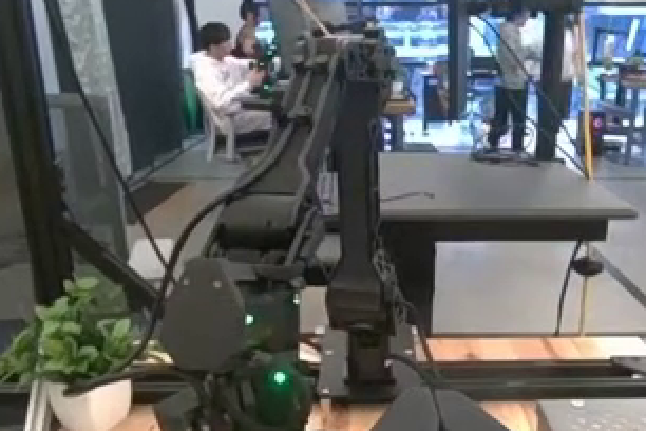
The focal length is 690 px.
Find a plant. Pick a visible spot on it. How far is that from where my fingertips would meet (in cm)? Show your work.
Where the fingertips would meet: pixel (445, 417), depth ≈ 10.9 cm
Plant: pixel (74, 345), depth ≈ 72.6 cm
Forward = object depth - fingertip depth = 72.6 - 10.9 = 61.7 cm
Right of the fingertips ≈ -33.2 cm
Down from the fingertips ≈ 2.9 cm
Straight-line distance = √(forward² + right² + down²) = √(61.7² + (-33.2)² + 2.9²) = 70.1 cm
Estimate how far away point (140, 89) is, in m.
6.026
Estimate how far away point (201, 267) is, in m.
0.468
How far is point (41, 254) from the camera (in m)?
0.768
